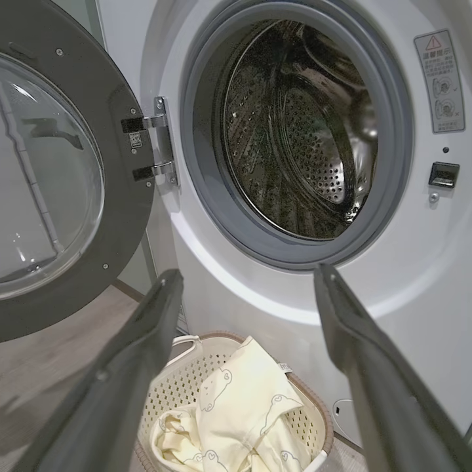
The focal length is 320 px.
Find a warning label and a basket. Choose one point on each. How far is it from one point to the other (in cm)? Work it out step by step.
Warning label: pixel (432, 44), depth: about 25.6 cm
Basket: pixel (174, 389), depth: about 56.1 cm
Gap across the image: about 51.2 cm
Depth gap = 56.1 - 25.6 = 30.5 cm
Distance = sqrt(gap across the image^2 + depth gap^2) = sqrt(51.2^2 + 30.5^2) = 59.6 cm
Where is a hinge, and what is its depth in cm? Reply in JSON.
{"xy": [156, 122], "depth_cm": 49.5}
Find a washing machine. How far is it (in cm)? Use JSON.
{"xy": [360, 135], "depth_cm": 69.5}
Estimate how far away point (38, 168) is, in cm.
43.4
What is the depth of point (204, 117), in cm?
48.7
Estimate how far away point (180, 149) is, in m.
0.517
